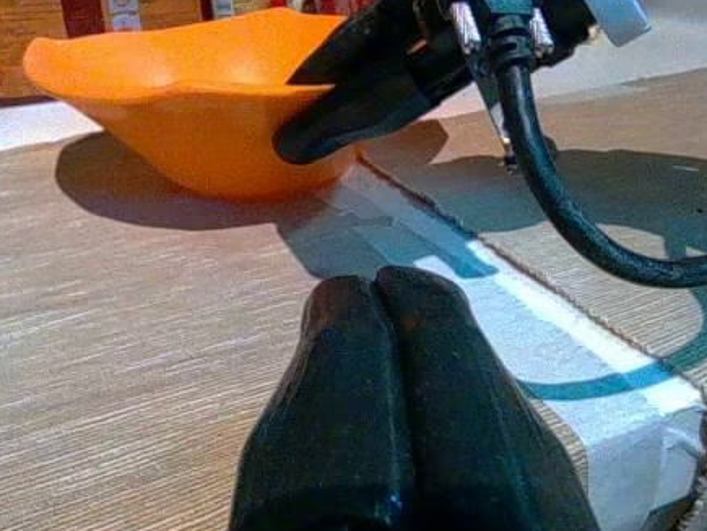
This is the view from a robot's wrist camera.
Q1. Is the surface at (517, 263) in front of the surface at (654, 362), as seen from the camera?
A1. No

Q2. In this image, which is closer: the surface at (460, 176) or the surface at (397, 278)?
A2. Looks like the surface at (397, 278).

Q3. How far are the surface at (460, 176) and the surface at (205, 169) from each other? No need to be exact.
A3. Somewhere around 0.11 m.

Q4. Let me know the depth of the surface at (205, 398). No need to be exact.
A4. Roughly 0.17 m.

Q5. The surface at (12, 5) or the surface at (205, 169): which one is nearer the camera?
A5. The surface at (205, 169), it seems.

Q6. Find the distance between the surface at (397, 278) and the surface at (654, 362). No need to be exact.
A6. Just about 0.11 m.

